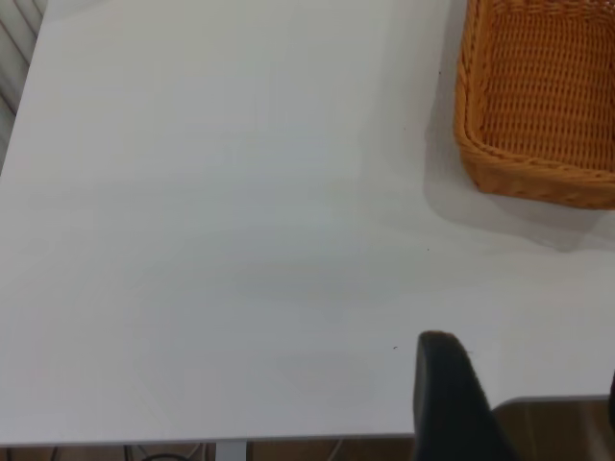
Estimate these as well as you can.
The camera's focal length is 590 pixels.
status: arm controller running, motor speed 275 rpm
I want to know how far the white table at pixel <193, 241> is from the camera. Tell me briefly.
Depth: 52.5 centimetres.
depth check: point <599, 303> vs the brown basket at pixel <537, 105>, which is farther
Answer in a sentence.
My answer is the brown basket at pixel <537, 105>.
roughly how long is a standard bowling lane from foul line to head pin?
about 18 metres (60 feet)
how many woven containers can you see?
there's one woven container.
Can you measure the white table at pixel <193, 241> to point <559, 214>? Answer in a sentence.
I get 33.0 centimetres.
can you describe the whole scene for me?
a plain white table fills most of the view, with a brown woven basket partly cut off at the upper right. dark gripper parts poke in at the bottom right. the rest of the tabletop is clear.
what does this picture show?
it shows a mostly empty white tabletop with a brown woven basket near the top right corner.
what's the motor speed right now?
the motor speed is 275 rpm.
